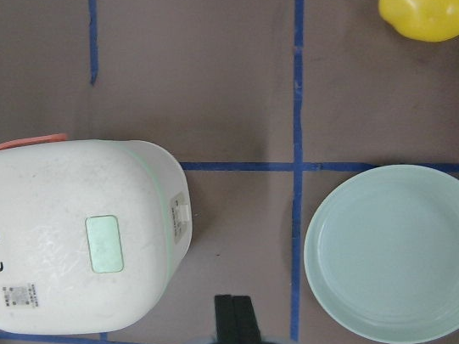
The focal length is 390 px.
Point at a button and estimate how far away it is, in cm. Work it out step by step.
Pixel: (102, 228)
Edge pixels: (100, 215), (108, 272)
Size in the image = √((108 − 100)² + (272 − 215)²) = 58 px
True size ≈ 4.5 cm
Distance from the camera = focal length × true size ÷ size in the image = 390 × 4.5 ÷ 58 = 30.3 cm
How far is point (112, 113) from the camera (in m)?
0.485
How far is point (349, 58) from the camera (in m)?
0.434
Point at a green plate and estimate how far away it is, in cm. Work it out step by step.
Pixel: (389, 264)
Edge pixels: (388, 166), (388, 342)
Size in the image = 342 − 166 = 176 px
True size ≈ 20.1 cm
Distance from the camera = focal length × true size ÷ size in the image = 390 × 20.1 ÷ 176 = 44.5 cm
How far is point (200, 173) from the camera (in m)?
0.476
